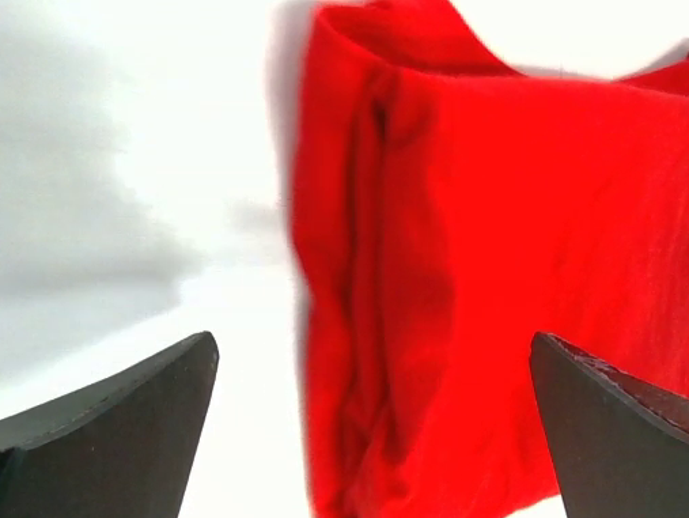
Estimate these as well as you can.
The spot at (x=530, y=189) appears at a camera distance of 17 cm.
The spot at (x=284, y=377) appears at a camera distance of 18 cm.
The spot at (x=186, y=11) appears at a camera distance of 14 cm.
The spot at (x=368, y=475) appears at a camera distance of 17 cm.
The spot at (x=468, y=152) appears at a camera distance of 15 cm.
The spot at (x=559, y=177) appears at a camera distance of 17 cm.
